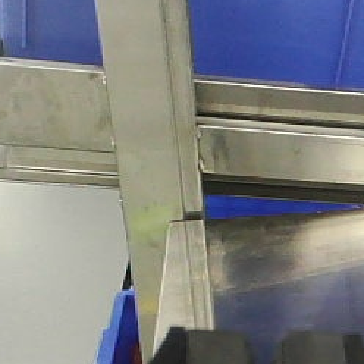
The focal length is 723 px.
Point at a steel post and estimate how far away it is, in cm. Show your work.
Position in the image: (143, 79)
Endpoints: (113, 132), (195, 121)
Size in the image = √((195 − 113)² + (132 − 121)²) = 83 px
Actual size ≈ 6.2 cm
Depth = focal length × actual size / size in the image = 723 × 6.2 / 83 = 54.0 cm
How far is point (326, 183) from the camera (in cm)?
57.4
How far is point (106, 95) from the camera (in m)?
0.571
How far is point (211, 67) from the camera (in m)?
0.653
